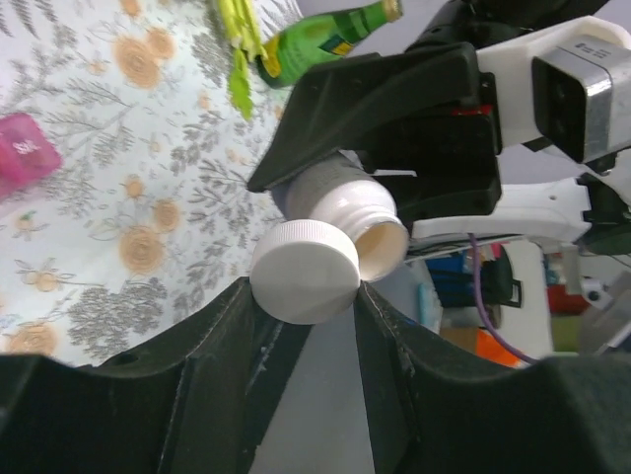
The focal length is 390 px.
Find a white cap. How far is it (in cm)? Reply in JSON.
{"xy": [306, 261], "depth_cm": 12.7}
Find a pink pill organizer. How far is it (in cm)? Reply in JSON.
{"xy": [30, 158], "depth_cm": 24.5}
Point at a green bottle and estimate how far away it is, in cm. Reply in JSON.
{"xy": [320, 39], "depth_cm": 45.7}
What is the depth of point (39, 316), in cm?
25.7
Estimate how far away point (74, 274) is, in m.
0.280
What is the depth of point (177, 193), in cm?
36.8
